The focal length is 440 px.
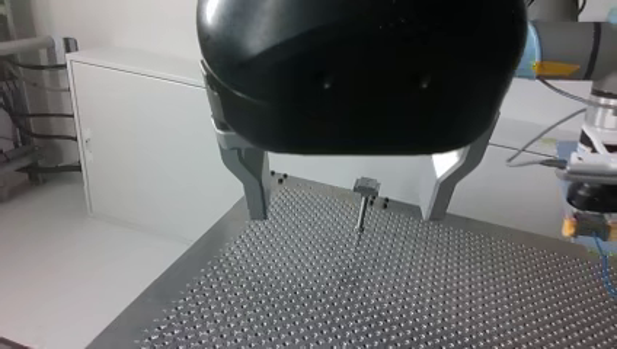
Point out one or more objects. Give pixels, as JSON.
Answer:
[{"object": "clip", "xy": [363, 198]}]

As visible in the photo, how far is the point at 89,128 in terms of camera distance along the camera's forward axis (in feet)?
5.805

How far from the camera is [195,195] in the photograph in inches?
68.88

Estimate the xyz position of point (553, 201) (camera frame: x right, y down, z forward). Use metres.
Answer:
(0.735, 0.040, 1.360)

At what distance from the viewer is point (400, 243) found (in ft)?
2.716

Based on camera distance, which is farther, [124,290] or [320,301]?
[124,290]

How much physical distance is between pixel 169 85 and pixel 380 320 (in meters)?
1.250

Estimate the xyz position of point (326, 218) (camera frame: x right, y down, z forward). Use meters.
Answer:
(0.026, 0.061, 0.875)

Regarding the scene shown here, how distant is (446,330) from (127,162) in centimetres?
151.7

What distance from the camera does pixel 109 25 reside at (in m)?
1.787

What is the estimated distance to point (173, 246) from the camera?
6.113 ft

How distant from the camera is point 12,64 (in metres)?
1.950

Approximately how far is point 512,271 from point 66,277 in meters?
1.525

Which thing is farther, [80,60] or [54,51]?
[54,51]

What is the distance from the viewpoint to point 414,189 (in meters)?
1.452

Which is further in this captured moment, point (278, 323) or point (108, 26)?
point (108, 26)

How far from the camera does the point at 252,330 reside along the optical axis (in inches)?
23.38

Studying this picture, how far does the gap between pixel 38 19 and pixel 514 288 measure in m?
2.069
